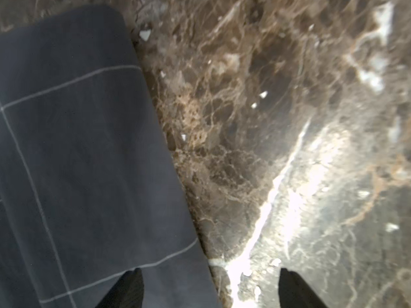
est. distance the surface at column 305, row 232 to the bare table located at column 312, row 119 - 68 millimetres.
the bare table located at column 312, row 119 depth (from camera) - 131 millimetres.
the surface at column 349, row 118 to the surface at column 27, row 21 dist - 209 millimetres.
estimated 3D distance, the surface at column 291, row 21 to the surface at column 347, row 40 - 34 millimetres.
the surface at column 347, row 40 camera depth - 123 millimetres.
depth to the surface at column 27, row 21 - 146 millimetres.
